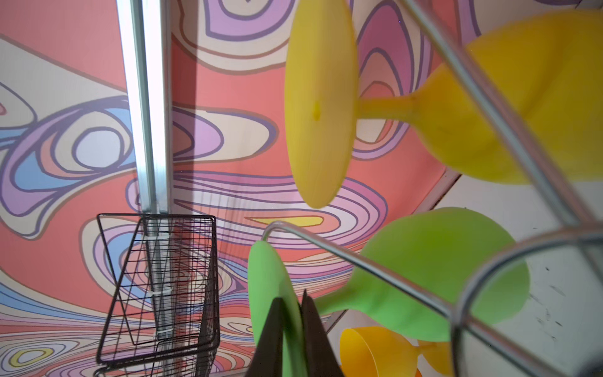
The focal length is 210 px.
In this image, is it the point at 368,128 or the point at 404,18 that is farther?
the point at 368,128

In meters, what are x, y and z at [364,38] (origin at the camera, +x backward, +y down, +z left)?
(-0.238, -0.159, -0.086)

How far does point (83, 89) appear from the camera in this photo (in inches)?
8.55

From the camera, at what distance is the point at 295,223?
40.4 cm

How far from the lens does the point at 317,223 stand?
1.363 feet

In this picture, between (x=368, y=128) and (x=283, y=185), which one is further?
(x=283, y=185)

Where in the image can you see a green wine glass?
[440,270]

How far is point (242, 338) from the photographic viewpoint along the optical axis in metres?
0.666

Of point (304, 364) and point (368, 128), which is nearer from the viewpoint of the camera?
point (304, 364)

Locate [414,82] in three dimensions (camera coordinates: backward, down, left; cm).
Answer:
(-28.0, -13.2, -16.7)

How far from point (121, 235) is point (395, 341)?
445mm

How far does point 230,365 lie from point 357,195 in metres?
0.778

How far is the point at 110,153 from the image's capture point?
26.2 centimetres

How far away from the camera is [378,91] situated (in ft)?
0.914

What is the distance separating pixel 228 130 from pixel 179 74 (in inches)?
2.95

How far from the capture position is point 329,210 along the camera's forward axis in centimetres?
39.9

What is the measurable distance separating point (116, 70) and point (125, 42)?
0.062 metres

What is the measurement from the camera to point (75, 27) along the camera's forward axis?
18.9 centimetres
